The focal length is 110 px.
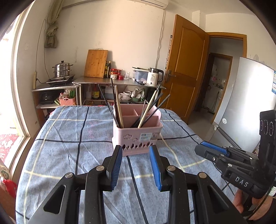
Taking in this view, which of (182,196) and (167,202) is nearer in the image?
(182,196)

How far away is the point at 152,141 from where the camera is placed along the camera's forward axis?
1.139ft

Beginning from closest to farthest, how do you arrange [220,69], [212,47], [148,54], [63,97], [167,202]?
[167,202]
[63,97]
[148,54]
[212,47]
[220,69]

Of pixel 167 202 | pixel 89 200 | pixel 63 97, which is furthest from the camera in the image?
pixel 63 97

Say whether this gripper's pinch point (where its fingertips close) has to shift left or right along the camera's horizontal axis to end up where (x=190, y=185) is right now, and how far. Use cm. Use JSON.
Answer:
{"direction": "right", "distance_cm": 4.1}

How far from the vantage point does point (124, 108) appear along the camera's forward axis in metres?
0.349

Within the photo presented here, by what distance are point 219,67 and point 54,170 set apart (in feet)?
13.413

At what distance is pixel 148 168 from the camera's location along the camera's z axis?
0.304 meters

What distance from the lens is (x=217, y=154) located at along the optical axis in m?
0.114

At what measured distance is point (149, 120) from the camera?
13.74 inches

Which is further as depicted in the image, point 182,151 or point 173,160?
point 182,151

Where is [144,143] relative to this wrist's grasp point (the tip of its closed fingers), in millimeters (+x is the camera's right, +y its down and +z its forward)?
(27, 42, 211)

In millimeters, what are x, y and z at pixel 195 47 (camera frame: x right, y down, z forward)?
(948, -1182, 1192)

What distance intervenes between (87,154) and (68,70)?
1309 millimetres

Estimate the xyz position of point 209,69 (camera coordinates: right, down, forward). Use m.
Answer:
(2.179, -1.535, 2.365)

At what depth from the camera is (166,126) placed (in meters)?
0.533

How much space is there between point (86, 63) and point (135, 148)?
1.511 m

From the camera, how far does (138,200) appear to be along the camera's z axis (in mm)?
208

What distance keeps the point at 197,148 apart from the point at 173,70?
1.505 meters

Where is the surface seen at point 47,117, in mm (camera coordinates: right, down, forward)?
(-1308, -51, 1149)

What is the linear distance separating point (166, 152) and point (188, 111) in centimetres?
176.0

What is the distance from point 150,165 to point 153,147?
0.230m

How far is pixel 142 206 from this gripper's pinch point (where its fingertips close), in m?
0.184

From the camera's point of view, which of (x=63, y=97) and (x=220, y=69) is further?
(x=220, y=69)

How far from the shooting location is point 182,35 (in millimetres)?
1062

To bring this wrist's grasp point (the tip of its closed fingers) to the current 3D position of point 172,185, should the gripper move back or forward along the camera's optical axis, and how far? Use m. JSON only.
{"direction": "back", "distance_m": 0.068}

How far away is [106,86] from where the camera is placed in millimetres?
1474
